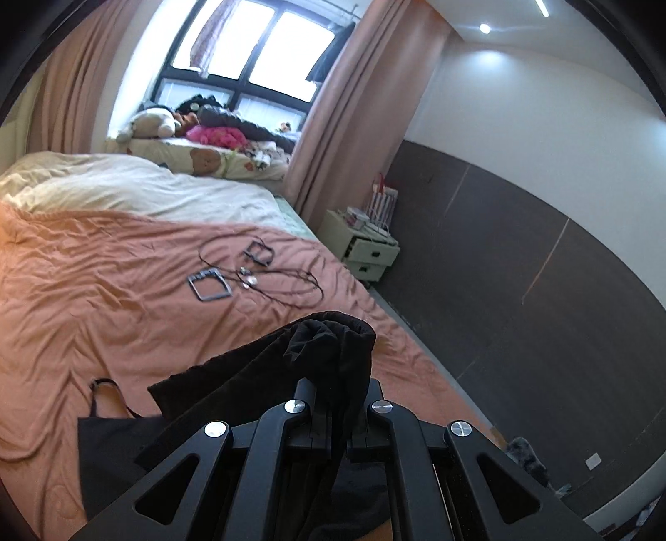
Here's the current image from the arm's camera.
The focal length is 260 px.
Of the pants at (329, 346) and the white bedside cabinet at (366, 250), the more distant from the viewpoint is the white bedside cabinet.
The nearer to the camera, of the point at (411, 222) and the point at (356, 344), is the point at (356, 344).
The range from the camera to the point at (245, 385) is 12 cm.
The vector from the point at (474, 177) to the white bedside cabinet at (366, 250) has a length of 84 cm.
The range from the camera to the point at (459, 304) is 138 cm.
